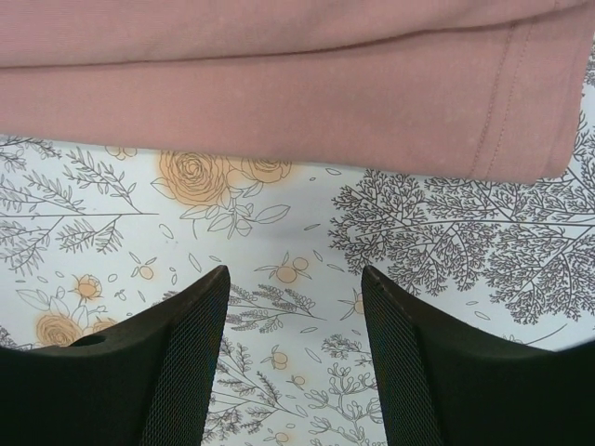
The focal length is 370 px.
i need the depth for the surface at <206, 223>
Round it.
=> It's about 0.21 metres away.
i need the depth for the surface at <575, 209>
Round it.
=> It's about 0.17 metres away.
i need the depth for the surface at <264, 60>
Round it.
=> It's about 0.17 metres away.
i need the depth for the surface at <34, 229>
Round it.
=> It's about 0.23 metres away.
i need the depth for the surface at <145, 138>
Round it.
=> It's about 0.19 metres away.
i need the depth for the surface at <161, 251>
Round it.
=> It's about 0.22 metres away.
